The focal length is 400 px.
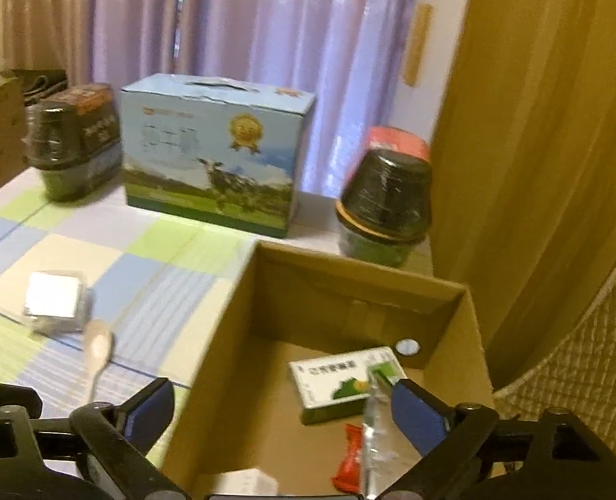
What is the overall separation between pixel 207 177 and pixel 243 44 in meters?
1.051

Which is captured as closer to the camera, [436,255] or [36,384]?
[36,384]

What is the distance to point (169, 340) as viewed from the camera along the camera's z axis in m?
0.429

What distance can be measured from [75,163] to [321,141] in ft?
3.480

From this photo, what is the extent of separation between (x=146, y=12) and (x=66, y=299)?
4.473 ft

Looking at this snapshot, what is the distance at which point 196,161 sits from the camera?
563 millimetres

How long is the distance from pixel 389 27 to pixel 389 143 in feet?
3.140

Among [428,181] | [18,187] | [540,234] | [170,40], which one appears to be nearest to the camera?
[428,181]

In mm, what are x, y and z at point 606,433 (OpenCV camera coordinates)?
(533, 301, 511)

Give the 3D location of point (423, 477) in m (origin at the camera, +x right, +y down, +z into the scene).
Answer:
(0.021, 0.039, 0.061)

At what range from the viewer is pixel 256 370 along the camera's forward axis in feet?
1.357

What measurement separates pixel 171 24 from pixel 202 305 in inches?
50.98

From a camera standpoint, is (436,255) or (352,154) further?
(352,154)

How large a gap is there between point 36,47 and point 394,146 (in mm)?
1867

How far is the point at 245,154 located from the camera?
546 mm

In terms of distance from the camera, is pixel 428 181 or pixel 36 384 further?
pixel 428 181

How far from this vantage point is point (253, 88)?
1.857 feet

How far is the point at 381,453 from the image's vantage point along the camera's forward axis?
289 mm

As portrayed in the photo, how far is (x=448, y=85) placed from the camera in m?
0.606

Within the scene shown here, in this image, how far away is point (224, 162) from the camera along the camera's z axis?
0.558 metres

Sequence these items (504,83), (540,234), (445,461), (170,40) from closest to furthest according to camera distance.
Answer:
(445,461)
(504,83)
(540,234)
(170,40)

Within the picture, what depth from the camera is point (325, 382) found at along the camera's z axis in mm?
379

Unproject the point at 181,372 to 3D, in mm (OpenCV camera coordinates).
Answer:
(-133, 129, 399)
